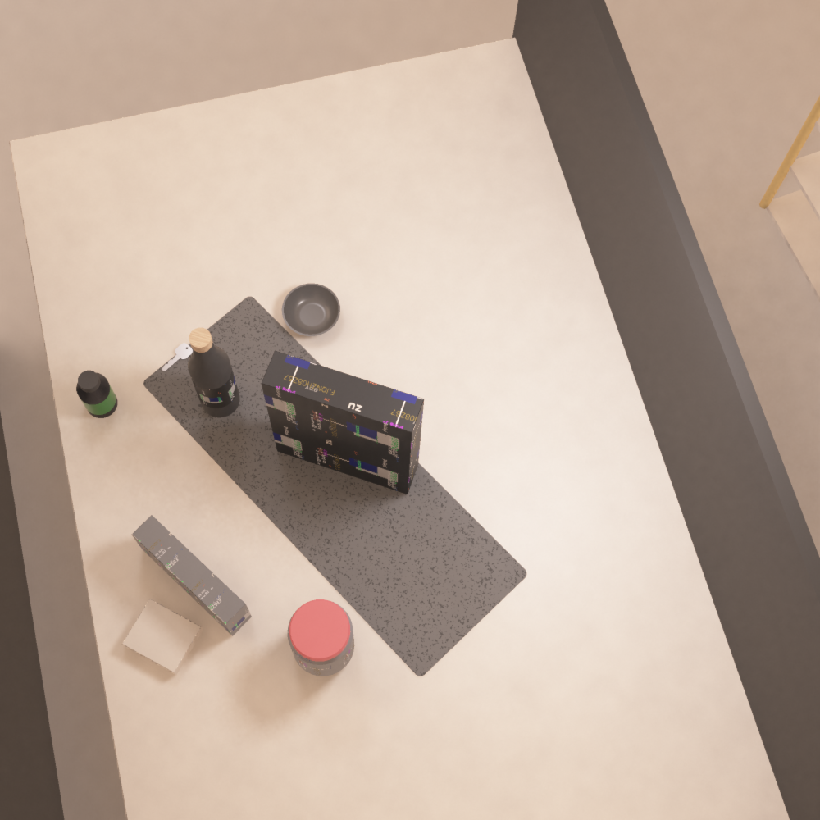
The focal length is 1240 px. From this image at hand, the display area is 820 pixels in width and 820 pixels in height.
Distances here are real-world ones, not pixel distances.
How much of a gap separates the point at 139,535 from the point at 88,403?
0.230 m

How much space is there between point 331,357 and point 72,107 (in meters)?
1.331

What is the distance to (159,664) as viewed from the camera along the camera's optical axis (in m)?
1.741

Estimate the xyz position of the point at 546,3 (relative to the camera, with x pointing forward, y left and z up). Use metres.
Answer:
(1.933, -0.212, 0.632)

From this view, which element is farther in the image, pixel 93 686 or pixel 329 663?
pixel 93 686

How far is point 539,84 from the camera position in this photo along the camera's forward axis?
2.080 m

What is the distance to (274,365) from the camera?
1632 millimetres

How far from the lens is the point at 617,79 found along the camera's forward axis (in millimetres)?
1693

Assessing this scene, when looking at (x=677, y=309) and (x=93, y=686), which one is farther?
(x=93, y=686)

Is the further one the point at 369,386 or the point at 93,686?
the point at 93,686

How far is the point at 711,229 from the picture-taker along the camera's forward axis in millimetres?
2827

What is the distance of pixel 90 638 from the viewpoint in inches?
97.09

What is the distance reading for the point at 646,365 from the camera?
6.110ft

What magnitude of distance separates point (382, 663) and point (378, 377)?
0.440 meters

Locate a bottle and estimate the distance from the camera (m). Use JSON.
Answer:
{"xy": [96, 394], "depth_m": 1.824}

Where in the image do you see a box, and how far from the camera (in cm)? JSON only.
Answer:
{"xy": [162, 636], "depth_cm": 175.5}

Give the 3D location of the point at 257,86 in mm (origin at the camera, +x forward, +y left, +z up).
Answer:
(2936, 361, 764)

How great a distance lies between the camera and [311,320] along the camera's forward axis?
195.5cm

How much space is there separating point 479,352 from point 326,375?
1.273 feet
